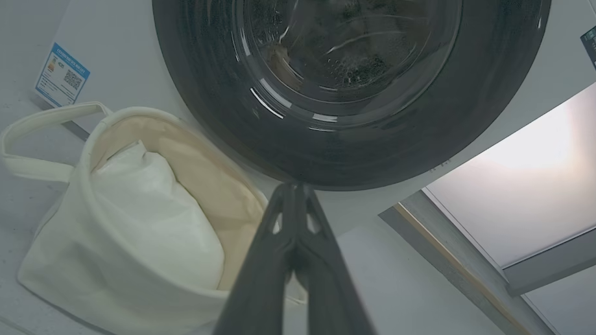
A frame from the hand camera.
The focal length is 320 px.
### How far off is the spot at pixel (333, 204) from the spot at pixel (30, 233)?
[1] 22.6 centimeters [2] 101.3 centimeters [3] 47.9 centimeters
[3] 47.9 centimeters

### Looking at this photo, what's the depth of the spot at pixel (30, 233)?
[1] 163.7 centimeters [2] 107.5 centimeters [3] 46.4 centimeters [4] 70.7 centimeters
[3] 46.4 centimeters

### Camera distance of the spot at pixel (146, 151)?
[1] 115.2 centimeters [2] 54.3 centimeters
[2] 54.3 centimeters

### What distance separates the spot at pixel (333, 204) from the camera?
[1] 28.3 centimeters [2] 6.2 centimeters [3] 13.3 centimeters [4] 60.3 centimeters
[4] 60.3 centimeters

